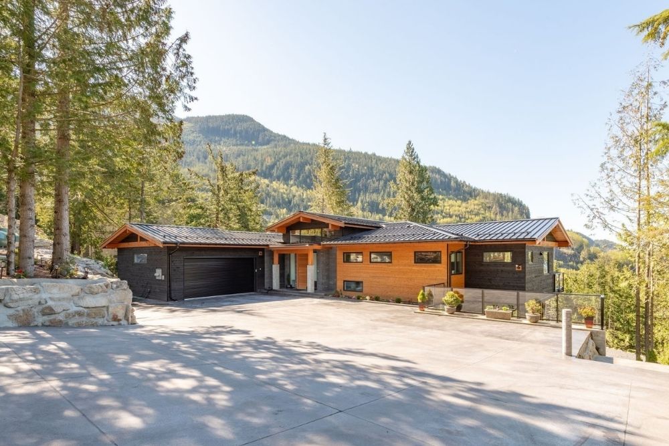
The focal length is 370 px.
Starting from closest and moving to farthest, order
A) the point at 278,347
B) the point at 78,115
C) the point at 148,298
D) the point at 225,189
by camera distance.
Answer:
1. the point at 278,347
2. the point at 78,115
3. the point at 148,298
4. the point at 225,189

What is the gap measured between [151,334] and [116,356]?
2689mm

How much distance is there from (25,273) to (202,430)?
30.8ft

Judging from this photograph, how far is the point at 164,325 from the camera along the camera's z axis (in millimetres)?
10672

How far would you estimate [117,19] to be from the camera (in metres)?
9.94

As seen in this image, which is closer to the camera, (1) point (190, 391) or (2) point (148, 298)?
(1) point (190, 391)

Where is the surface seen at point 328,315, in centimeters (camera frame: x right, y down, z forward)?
(-23, 334, 1337)

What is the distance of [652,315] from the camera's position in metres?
18.4

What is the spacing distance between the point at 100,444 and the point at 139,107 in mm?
10977

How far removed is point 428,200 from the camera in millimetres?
37188

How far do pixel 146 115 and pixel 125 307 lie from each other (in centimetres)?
604

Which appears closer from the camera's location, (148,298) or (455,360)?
(455,360)

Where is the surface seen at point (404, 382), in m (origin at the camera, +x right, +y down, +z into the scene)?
(1.07, 2.43, 5.63)

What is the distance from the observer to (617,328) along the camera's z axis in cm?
3581

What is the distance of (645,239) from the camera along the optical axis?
12562 mm

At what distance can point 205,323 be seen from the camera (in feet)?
36.7

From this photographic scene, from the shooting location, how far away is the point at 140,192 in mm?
27109

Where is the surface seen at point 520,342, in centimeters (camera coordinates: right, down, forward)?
(476, 306, 944)

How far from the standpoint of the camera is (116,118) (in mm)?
11758

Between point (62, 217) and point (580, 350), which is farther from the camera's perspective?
point (62, 217)

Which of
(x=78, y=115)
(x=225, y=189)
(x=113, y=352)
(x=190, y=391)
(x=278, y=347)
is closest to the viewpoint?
(x=190, y=391)

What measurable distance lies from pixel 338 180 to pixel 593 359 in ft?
104

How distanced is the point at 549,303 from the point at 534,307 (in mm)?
606
